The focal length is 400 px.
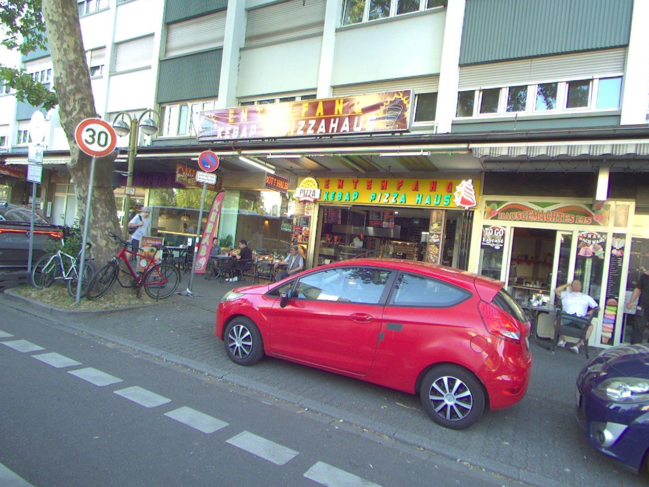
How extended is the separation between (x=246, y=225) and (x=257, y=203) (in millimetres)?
894

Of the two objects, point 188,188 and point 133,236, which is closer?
point 133,236

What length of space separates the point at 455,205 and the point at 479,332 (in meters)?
6.13

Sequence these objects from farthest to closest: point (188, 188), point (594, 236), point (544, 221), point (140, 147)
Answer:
point (188, 188) > point (140, 147) > point (544, 221) > point (594, 236)

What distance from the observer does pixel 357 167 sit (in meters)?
9.95

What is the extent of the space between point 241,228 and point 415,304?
10138mm

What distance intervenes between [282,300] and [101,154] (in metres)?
4.19

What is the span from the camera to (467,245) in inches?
370

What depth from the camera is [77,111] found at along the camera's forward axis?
6799 mm

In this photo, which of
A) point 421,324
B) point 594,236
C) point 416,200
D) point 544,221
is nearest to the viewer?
point 421,324

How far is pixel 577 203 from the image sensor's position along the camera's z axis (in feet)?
27.0

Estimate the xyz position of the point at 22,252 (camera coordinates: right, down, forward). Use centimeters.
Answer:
(-624, 17, 827)

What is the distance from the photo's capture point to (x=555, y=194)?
27.6 feet

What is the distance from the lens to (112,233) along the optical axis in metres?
7.30

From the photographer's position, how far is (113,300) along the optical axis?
23.5 ft

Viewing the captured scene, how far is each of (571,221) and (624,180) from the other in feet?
3.79

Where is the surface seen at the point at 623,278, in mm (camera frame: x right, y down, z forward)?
(5801, 646, 7740)

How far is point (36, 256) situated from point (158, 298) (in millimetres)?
3051

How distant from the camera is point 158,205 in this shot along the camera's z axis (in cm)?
1519

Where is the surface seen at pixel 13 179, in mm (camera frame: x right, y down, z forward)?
(-15559, -3088, 20170)

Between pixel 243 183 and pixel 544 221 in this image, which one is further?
pixel 243 183

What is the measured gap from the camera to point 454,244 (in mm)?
12888

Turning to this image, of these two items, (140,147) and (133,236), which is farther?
(140,147)
